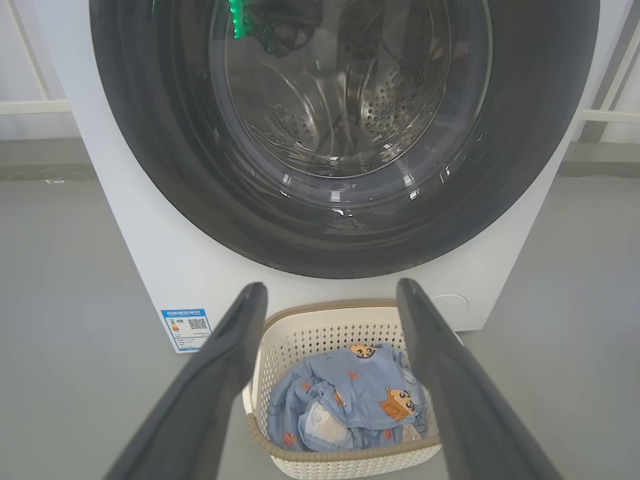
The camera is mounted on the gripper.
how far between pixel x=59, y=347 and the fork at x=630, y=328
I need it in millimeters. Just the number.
not found
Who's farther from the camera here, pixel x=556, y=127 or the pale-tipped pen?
no pale-tipped pen in view
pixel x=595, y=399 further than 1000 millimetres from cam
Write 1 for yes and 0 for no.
0
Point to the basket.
x=314, y=333
